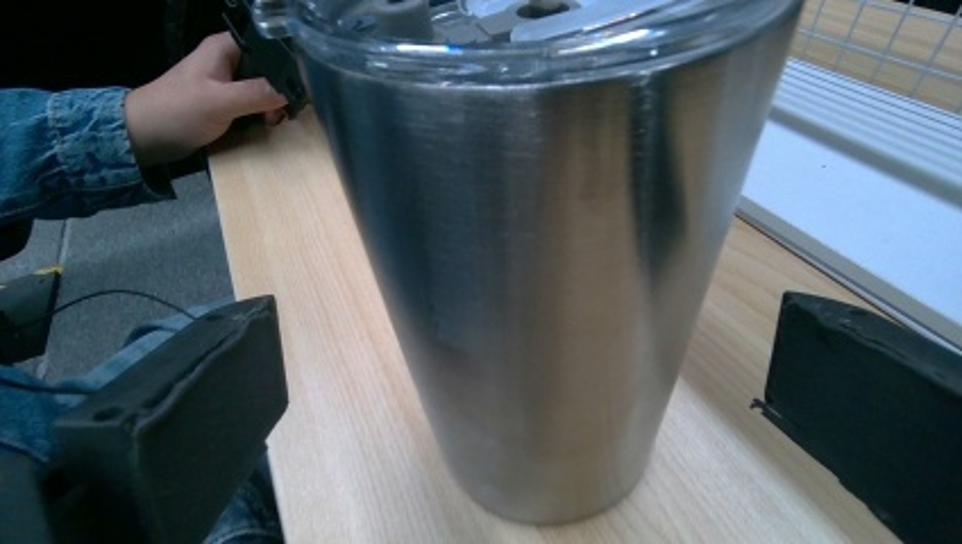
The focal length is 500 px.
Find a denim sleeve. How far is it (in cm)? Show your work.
Position in the image: (71, 175)
Edge pixels: (87, 89), (87, 214)
Size in pixels = 214 - 89 = 125 px
Real size ≈ 9.0 cm
Depth = focal length * real size / size in pixels = 500 * 9.0 / 125 = 36.0 cm
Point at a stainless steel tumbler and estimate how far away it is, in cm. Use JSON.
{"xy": [543, 123], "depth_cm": 7.3}
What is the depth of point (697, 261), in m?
0.104
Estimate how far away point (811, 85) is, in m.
0.329
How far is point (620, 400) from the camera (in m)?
0.126
